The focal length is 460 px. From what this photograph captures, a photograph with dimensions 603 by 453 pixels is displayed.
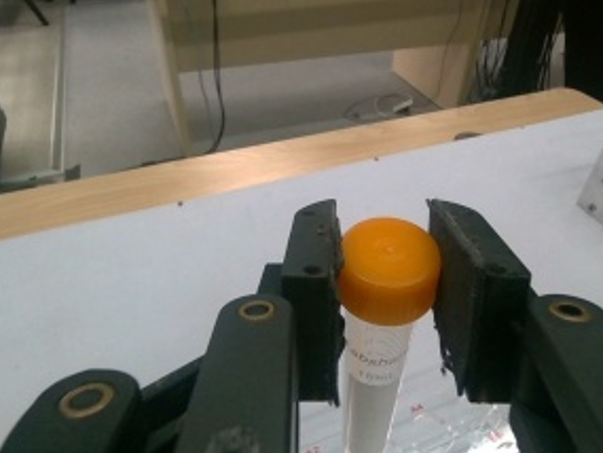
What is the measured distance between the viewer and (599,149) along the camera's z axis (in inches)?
19.48

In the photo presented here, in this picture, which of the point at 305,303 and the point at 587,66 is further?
the point at 587,66

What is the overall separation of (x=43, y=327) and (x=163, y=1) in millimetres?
1282

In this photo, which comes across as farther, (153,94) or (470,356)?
(153,94)

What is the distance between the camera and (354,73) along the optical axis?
239.7cm

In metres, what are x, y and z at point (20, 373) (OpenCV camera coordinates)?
(-0.170, 0.089, 0.289)

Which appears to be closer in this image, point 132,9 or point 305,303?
point 305,303

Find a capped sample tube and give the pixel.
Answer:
[377,392]

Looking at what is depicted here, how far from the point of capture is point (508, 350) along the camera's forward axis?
3.11 inches

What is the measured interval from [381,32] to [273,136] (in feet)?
1.869

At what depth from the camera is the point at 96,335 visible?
0.309 m

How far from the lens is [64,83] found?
2.234 m

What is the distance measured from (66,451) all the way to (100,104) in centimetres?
224.9

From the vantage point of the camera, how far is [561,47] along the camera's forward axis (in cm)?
144.8

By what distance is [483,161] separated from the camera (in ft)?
1.546

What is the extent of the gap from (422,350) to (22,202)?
391 millimetres

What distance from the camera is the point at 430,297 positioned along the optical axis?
0.096m

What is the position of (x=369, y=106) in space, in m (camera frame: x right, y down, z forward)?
(0.314, -0.548, 2.095)
